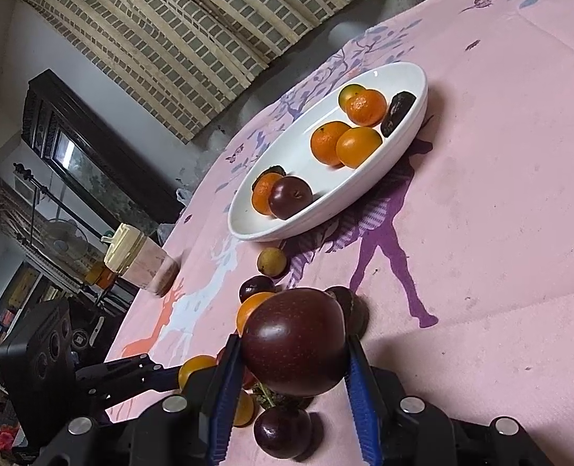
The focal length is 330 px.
which of the lidded jar at (140, 261) and the dark red plum at (293, 340) does the camera see from farther away

the lidded jar

Give the depth of point (530, 156) relative to the camera. I need it in cm.

14.4 centimetres

Is point (469, 426) further away from the camera than point (521, 158)? Reply YES or NO.

NO

How much distance lies between point (38, 135) and the dark red plum at (293, 340), point to point in cm?

232.0 centimetres

By how much does the camera's distance to point (497, 268) exceed its distance to point (319, 374) in cm?

2.6 centimetres

Camera distance of point (358, 321) in cm?

16.9 centimetres

